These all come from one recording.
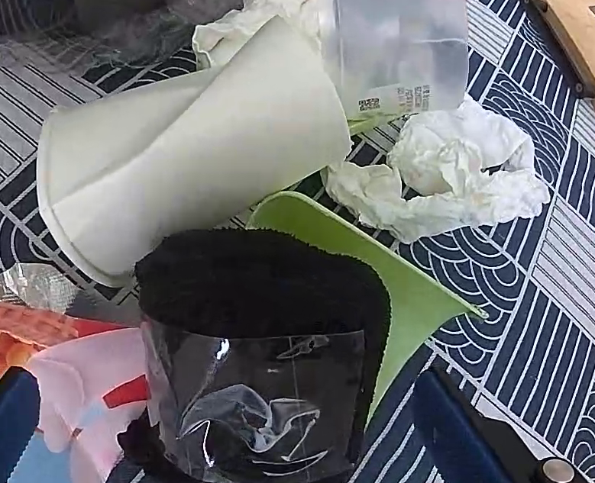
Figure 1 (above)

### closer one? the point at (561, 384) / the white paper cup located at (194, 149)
Pretty sure it's the white paper cup located at (194, 149).

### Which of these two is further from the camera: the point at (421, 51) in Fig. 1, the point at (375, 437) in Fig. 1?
The point at (375, 437) in Fig. 1 is more distant.

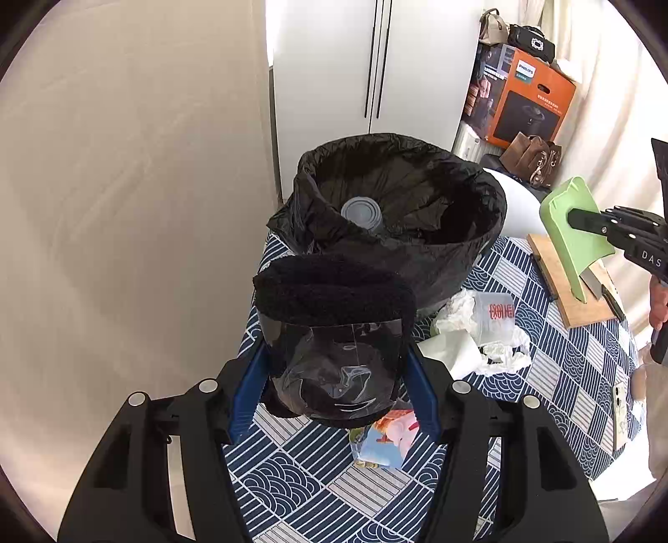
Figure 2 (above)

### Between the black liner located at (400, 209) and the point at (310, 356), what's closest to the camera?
The point at (310, 356) is closer to the camera.

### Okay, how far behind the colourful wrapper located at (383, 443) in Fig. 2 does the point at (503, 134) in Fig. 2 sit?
Around 0.654 m, I think.

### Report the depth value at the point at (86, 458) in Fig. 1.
Depth: 0.137 m.

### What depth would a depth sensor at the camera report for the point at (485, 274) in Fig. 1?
Its depth is about 0.230 m.

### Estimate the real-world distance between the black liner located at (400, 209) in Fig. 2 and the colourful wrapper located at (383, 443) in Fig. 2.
Straight line: 0.355 m.

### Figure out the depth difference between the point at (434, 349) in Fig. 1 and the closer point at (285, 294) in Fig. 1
0.091 m, approximately.

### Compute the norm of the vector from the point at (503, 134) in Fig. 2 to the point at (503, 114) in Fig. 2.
I'd say 0.114 m.

